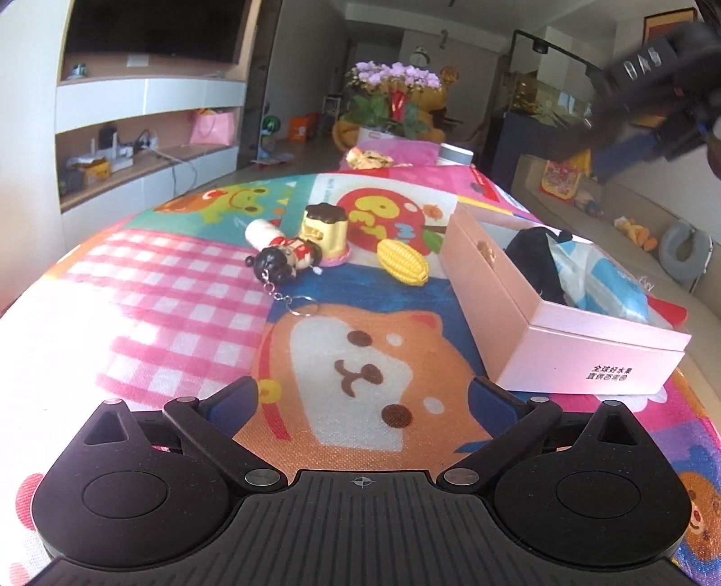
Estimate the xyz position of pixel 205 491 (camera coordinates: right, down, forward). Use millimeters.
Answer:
(-30, 38, 53)

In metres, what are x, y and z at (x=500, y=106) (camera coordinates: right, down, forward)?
(1.129, -1.540, 2.249)

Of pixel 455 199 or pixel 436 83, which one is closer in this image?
pixel 455 199

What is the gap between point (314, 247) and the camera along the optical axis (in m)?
0.282

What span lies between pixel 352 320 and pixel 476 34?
5733 millimetres

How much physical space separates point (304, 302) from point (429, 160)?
78.1 cm

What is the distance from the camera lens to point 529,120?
1947mm

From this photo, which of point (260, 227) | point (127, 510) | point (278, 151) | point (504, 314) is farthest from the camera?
point (278, 151)

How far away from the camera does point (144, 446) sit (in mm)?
62

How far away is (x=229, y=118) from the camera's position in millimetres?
2081

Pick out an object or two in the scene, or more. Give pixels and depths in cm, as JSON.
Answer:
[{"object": "yellow corn toy", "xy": [403, 263], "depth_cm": 28.2}, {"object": "pink box", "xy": [581, 338], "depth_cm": 17.7}, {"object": "yellow cup-shaped toy", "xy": [325, 232], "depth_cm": 28.7}, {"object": "flower pot", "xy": [387, 104], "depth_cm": 127.5}, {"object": "blue-white packet", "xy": [604, 288], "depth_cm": 20.8}, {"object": "doll keychain", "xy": [283, 261], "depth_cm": 24.3}]

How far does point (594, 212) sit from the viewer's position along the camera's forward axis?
151.5 centimetres

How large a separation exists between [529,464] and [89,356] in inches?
8.61

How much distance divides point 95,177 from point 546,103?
302.7 centimetres

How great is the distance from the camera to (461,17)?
141.59 inches

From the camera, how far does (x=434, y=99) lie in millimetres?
2282

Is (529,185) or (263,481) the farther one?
(529,185)

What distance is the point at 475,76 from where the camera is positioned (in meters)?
4.250
